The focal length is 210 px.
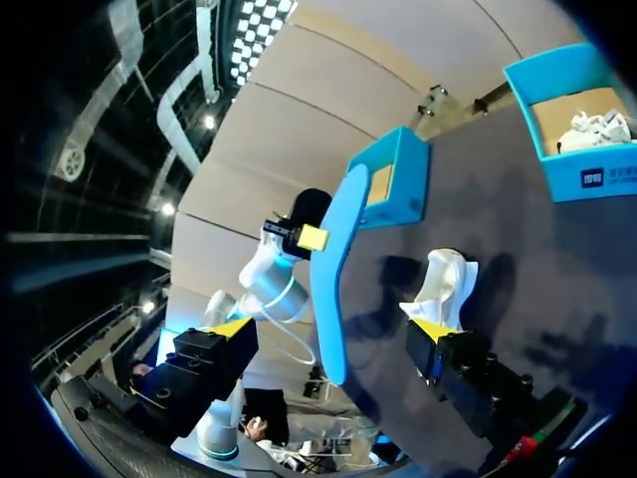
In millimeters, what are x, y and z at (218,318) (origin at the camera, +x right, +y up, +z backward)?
(-400, -256, -625)

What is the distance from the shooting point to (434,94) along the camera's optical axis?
1.769 m

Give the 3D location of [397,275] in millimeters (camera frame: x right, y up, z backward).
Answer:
(202, -95, -628)

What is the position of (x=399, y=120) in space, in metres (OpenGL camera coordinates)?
(0.758, 1.407, -1.999)

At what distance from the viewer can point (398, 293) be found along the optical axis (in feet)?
1.962

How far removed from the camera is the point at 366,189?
195mm

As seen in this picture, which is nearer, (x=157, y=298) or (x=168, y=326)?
(x=168, y=326)

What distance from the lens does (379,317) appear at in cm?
63.7

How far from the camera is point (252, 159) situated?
177.7cm

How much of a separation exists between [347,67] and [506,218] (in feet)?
7.127

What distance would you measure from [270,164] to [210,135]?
473.4cm

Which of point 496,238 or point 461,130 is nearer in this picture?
point 496,238

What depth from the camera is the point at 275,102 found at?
5.398ft

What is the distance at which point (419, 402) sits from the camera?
37.2cm

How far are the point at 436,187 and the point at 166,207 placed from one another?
260.43 inches

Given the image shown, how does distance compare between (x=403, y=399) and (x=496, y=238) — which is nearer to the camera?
(x=496, y=238)

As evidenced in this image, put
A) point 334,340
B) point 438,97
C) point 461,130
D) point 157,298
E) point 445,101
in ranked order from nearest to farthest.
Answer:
point 334,340, point 461,130, point 445,101, point 438,97, point 157,298

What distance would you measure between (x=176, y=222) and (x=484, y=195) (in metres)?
1.983

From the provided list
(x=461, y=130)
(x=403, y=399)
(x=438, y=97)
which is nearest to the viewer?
(x=403, y=399)

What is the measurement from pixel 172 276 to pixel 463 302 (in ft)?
7.240

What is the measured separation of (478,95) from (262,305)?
2.044m

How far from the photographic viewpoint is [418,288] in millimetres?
533

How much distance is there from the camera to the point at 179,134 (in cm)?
394.9
